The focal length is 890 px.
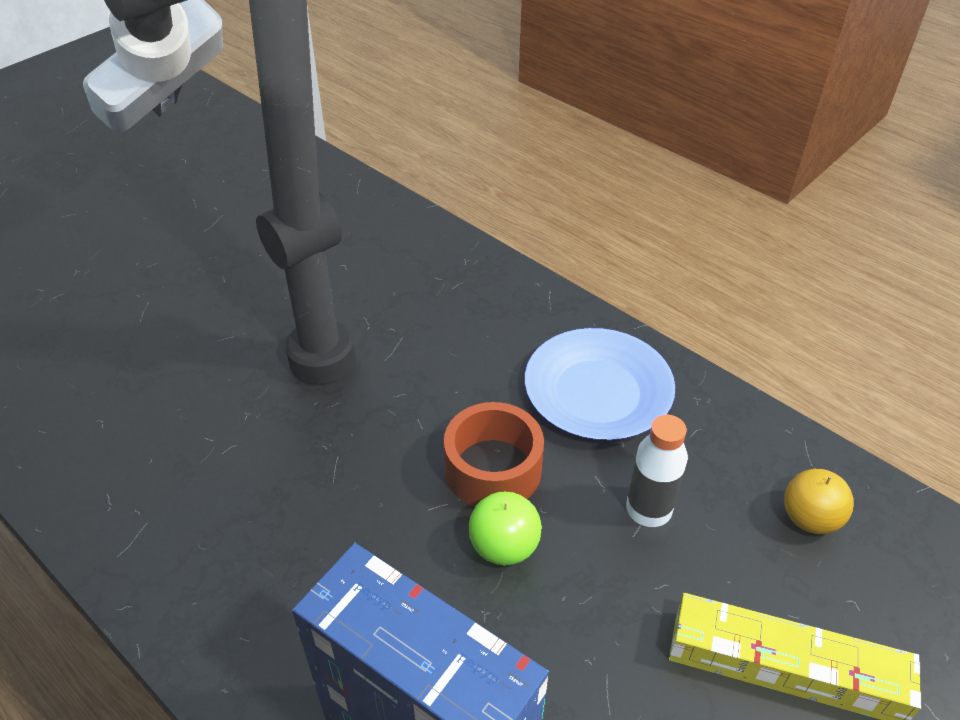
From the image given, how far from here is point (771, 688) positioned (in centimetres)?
74.2

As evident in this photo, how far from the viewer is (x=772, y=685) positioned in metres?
0.738

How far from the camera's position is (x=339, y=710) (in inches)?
25.13

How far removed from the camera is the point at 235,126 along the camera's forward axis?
4.360 feet

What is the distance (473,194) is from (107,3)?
1521 mm

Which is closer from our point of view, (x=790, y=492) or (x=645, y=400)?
(x=790, y=492)

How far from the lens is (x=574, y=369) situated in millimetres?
986

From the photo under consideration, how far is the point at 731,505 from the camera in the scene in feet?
2.849

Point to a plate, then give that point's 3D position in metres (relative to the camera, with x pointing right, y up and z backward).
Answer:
(599, 383), at (0.130, -0.026, -0.972)

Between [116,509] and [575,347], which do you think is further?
[575,347]

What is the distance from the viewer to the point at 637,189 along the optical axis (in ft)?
7.504

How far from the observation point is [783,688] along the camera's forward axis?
736 mm

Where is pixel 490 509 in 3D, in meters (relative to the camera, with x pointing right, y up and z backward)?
(0.009, -0.133, -0.794)

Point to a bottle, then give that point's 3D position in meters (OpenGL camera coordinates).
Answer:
[658,472], at (0.158, -0.099, -0.790)

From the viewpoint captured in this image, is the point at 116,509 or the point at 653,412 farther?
the point at 653,412

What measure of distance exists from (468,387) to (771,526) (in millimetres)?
340

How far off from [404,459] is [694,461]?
11.55 inches

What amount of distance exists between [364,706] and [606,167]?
195.3 centimetres

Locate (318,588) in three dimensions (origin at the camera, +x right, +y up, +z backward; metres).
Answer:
(-0.102, -0.144, -0.566)
